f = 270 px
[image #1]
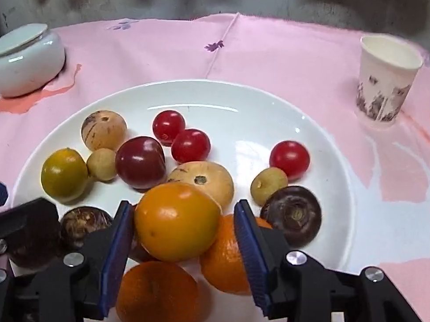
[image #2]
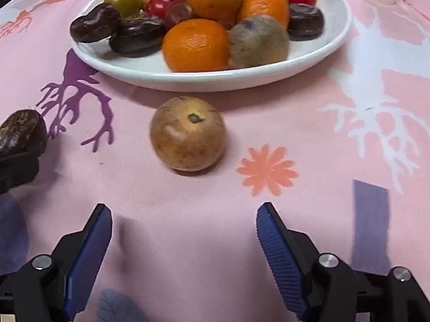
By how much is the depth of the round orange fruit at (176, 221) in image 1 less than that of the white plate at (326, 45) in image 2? 36mm
